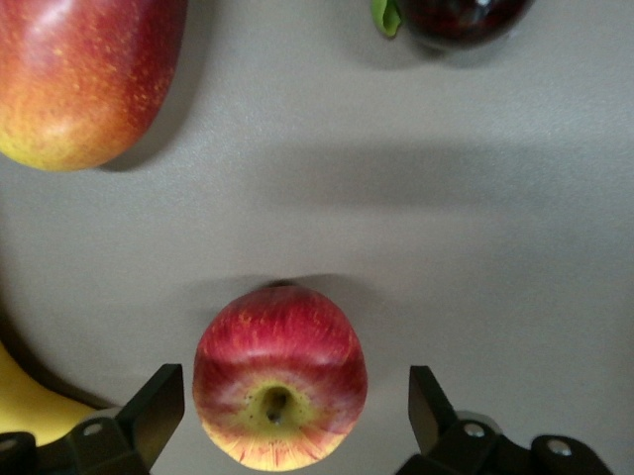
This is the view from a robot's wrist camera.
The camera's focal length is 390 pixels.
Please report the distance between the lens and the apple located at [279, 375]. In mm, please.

approx. 142 millimeters

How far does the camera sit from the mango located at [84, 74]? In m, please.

approx. 0.132 meters

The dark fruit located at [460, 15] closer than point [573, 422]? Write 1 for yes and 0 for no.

1

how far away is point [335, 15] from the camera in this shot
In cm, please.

approx. 17.5 centimeters

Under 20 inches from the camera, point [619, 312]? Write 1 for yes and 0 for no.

1

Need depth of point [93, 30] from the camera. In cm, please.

approx. 12.8 centimeters

